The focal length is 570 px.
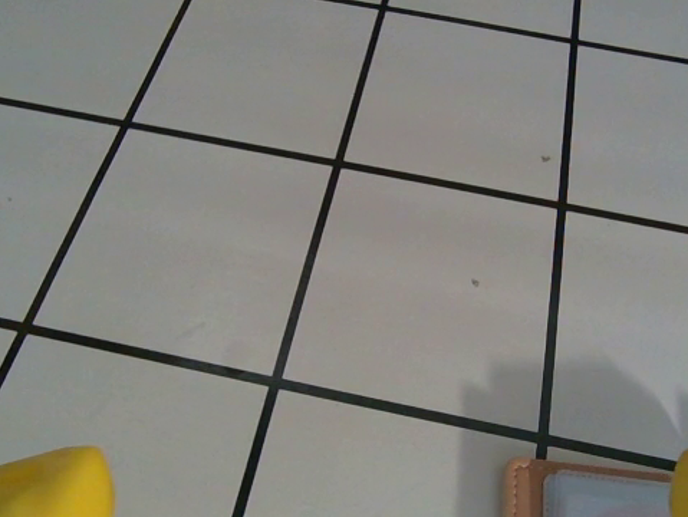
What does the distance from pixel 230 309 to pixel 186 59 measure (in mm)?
134

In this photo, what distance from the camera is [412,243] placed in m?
0.236

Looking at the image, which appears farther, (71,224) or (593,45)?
(593,45)

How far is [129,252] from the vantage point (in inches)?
9.37

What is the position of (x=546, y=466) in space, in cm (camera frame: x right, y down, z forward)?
(7.1, 7.3, 19.2)

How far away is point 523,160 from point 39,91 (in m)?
0.228

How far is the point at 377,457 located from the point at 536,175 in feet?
0.457

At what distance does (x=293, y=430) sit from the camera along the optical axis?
20.4 centimetres

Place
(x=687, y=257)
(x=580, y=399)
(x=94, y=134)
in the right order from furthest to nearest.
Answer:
(x=94, y=134) > (x=687, y=257) > (x=580, y=399)

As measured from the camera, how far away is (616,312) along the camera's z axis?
0.219 m

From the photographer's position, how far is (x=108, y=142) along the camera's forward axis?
0.862 feet

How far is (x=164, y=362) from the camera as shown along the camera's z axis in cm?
21.7

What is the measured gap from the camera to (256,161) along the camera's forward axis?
25.6 cm

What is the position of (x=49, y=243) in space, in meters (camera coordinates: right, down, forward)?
(-0.121, -0.006, 0.241)

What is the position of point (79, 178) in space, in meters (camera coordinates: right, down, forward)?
(-0.114, -0.034, 0.254)

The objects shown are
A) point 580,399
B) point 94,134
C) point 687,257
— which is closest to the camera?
point 580,399

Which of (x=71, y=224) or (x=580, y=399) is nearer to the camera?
(x=580, y=399)

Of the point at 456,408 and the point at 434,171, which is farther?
the point at 434,171

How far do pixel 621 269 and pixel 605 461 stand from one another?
7.9 cm

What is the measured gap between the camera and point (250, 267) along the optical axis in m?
0.233

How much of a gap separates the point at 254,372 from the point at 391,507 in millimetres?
69

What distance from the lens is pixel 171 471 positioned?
0.200 meters

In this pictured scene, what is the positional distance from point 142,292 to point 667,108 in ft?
0.826
